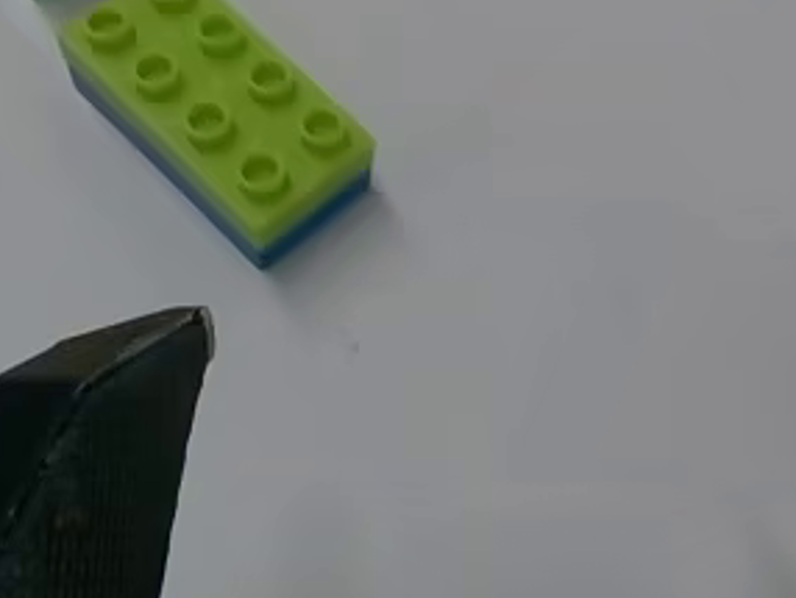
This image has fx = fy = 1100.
Query: How about the block located at (249, 137), does it exceed 50 mm across? Answer in JSON.
Result: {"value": false}
Query: What's the physical length of the block located at (249, 137), in millimetres? A rough figure will do. Answer in JSON.
Result: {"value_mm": 63}
